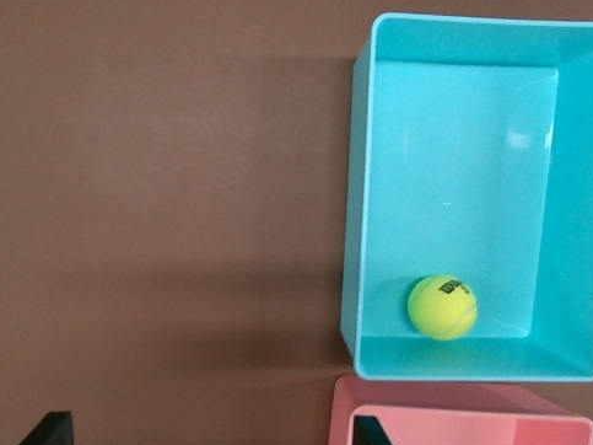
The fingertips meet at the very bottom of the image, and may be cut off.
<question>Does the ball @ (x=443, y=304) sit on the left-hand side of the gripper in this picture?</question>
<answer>No</answer>
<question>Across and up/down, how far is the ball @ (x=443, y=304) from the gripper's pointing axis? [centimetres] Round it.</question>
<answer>Right: 21 cm and down: 3 cm</answer>
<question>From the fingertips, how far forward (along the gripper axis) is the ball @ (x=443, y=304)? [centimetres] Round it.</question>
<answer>31 cm</answer>
